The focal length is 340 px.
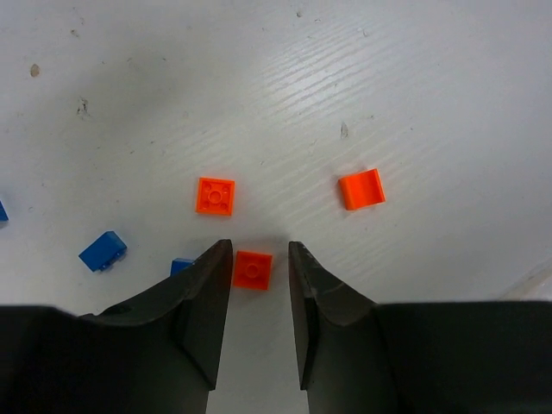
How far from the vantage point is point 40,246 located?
14.9 cm

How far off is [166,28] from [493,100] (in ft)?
0.540

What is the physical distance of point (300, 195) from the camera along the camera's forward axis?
15.9 cm

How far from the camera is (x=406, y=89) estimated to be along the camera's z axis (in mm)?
165

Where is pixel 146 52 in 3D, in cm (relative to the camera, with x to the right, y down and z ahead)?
(-6.1, -7.4, 15.5)

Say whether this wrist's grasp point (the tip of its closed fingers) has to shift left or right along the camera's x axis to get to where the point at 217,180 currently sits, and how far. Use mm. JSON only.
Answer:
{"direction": "left", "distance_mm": 21}

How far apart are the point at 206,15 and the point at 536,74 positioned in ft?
0.552

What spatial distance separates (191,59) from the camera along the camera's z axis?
0.157 m

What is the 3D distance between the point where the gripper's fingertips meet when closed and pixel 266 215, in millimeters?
17

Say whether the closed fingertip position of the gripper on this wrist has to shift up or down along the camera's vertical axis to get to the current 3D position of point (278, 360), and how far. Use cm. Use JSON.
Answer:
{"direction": "down", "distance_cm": 5.3}

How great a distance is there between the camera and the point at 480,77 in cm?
16.9

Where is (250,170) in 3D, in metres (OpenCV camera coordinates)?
(-0.013, -0.019, 0.158)

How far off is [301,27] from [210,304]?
13.5 cm

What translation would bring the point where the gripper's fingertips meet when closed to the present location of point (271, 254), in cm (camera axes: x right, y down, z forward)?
(0.3, 0.4, 0.8)

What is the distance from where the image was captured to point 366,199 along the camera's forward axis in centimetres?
15.7

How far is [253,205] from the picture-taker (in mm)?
157

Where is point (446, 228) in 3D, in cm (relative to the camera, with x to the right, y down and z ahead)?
(8.3, 0.8, 16.5)

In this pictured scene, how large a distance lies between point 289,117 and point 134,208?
8.3 cm

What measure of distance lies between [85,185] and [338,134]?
0.119 metres

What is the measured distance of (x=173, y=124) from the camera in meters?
0.155

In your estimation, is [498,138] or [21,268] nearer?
[21,268]

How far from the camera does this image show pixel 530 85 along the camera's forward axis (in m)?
0.171

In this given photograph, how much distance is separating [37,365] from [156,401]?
0.125 ft

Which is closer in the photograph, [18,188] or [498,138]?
[18,188]
